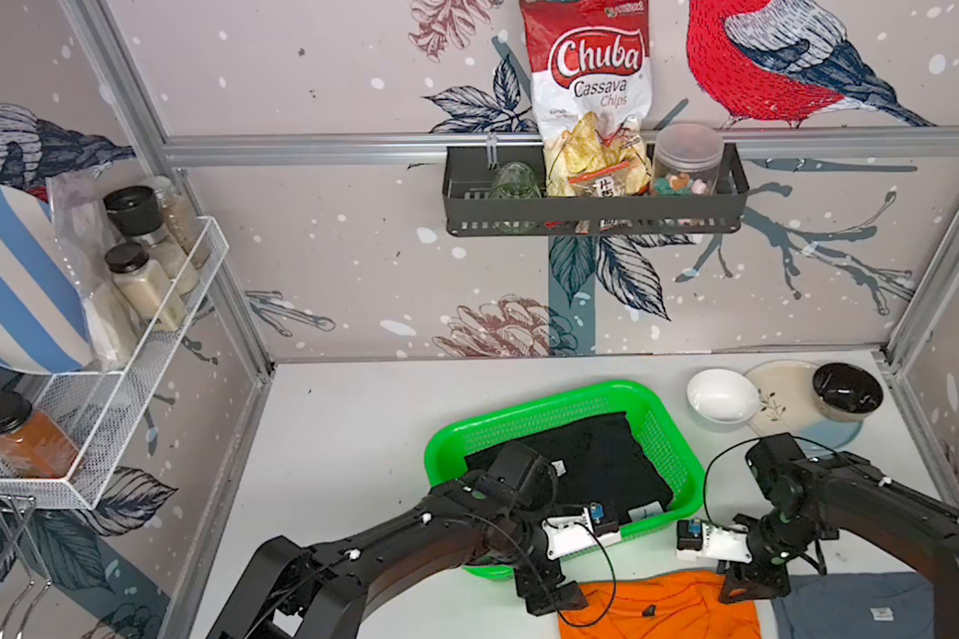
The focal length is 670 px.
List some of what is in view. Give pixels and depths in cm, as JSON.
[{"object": "red cassava chips bag", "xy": [596, 142], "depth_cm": 84.0}, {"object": "white small bowl", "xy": [723, 395], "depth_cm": 113.0}, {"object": "green glass object", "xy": [516, 177], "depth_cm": 91.6}, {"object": "clear plastic jar", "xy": [689, 153], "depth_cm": 83.9}, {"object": "black bowl", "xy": [843, 392], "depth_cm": 113.0}]
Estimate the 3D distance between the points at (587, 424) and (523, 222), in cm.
33.9
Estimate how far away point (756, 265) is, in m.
1.170
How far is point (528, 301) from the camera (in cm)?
120.5
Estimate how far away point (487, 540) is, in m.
0.673
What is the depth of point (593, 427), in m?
1.076
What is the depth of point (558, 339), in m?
1.253
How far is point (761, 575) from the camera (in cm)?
81.6
